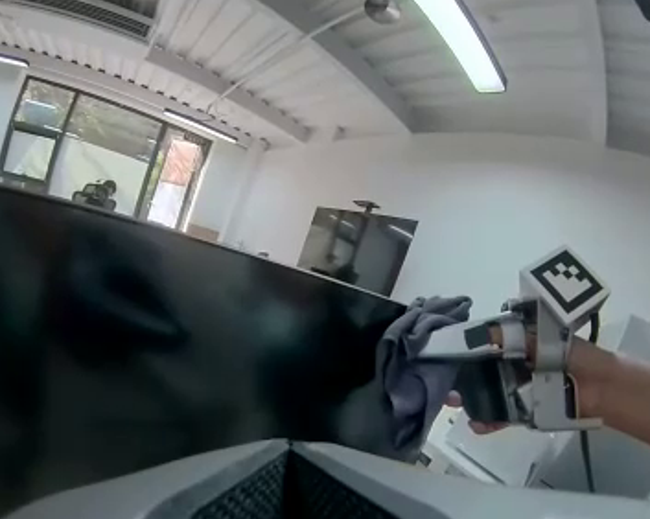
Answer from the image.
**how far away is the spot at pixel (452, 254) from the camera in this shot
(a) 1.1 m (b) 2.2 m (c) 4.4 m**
(b)

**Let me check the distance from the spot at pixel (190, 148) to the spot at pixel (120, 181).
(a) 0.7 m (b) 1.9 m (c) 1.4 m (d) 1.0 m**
(c)

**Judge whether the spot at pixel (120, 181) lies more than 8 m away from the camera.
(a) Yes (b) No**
(b)

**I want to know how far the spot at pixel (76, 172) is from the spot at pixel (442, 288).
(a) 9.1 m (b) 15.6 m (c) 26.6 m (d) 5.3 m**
(d)

